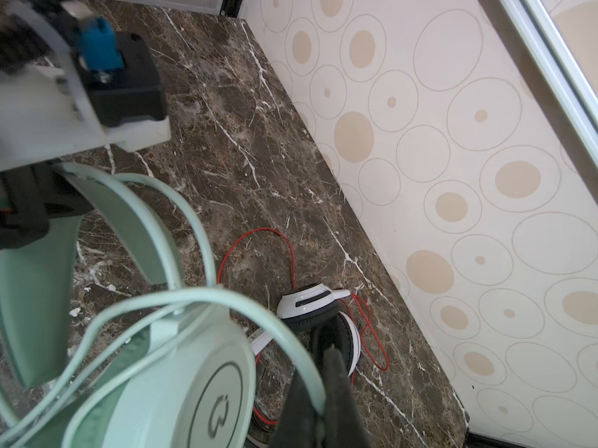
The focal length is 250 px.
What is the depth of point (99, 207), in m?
0.145
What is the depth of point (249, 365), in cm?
16.4
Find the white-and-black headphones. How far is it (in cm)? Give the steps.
Position in the image: (308, 308)
Endpoints: (299, 288), (359, 353)
Size in the image = sqrt((359 - 299)^2 + (353 - 288)^2) = 88 px
True size ≈ 12.8 cm
Distance from the camera = focal length * true size / size in the image = 250 * 12.8 / 88 = 36.4 cm
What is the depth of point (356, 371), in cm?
48.5
